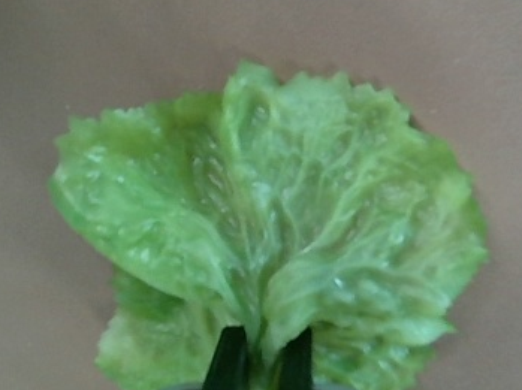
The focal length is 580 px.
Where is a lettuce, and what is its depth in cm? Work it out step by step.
Pixel: (268, 206)
Opposite edges: (115, 382), (394, 96)
Size in pixels = √((394 - 115)² + (382 - 96)²) = 400 px
Actual size ≈ 11.3 cm
Distance = focal length · actual size / size in pixels = 580 · 11.3 / 400 = 16.4 cm
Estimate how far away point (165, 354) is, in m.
0.162
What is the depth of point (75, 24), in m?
0.168
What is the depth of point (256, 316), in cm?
14.9
